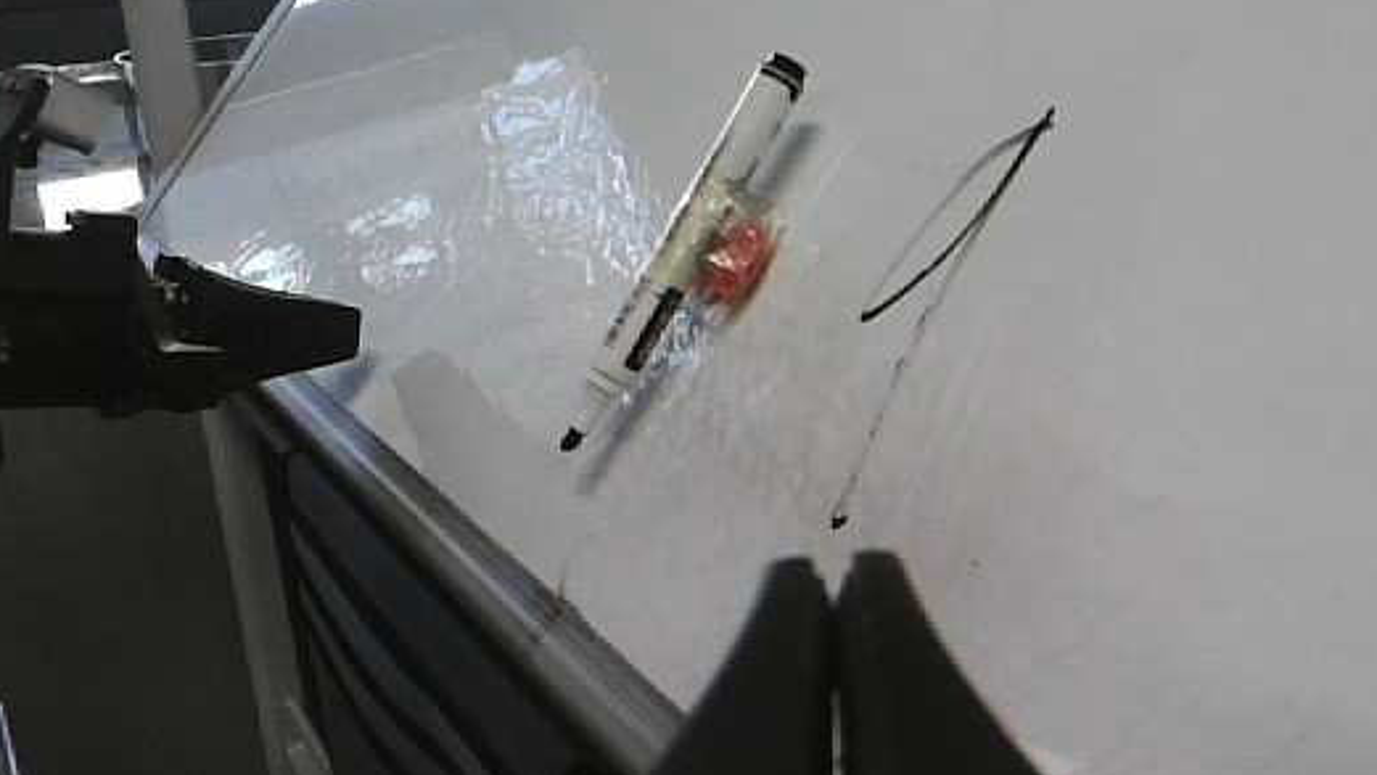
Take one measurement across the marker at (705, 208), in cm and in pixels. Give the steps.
True size ≈ 14.7 cm
Endpoints: (569, 451), (790, 59)
Size in pixels = sqrt((790 - 569)^2 + (451 - 59)^2) = 450 px
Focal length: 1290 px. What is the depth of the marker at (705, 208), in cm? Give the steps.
Distance = focal length * true size / size in pixels = 1290 * 14.7 / 450 = 42.1 cm
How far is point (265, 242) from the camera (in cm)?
72.6
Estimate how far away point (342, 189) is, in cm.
68.2
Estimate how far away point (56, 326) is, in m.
0.436
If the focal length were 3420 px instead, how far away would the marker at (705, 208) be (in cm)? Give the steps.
Distance = focal length * true size / size in pixels = 3420 * 14.7 / 450 = 111.7 cm
